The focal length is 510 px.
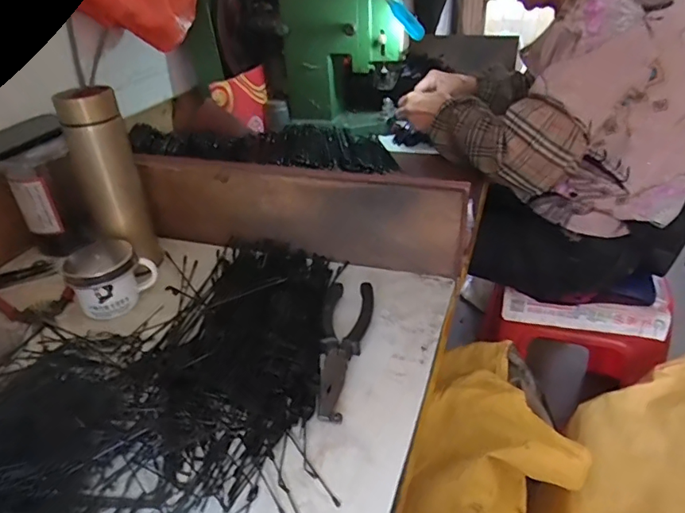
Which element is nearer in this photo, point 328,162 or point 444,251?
point 444,251

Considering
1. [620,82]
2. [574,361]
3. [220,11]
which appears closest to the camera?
[620,82]

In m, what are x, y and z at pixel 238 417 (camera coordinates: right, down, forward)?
(-0.089, 0.137, 0.433)

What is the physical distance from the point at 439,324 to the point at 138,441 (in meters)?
0.300

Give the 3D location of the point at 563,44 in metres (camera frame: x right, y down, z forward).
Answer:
(0.312, -0.300, 0.717)

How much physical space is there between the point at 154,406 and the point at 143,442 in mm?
40

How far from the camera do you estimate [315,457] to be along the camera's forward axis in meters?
0.402

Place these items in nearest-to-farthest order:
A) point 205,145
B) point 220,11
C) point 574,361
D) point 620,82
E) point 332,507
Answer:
point 332,507
point 620,82
point 205,145
point 220,11
point 574,361

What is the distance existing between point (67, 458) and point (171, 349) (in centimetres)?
13.2

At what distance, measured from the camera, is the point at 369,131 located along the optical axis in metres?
1.025

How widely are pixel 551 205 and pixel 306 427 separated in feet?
2.140

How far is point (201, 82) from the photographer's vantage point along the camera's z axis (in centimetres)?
95.9

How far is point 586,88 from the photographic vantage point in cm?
74.1

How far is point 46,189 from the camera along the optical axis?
0.658 meters

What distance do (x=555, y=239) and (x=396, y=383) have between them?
54.7 cm

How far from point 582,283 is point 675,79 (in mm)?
357

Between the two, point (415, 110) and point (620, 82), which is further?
point (415, 110)

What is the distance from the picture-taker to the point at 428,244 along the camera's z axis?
58.9cm

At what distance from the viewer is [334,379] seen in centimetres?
45.8

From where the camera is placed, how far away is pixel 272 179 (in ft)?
2.029

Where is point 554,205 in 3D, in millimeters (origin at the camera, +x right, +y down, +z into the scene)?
(369, -89, 885)

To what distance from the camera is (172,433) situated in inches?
16.77

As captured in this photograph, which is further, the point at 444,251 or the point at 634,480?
the point at 634,480
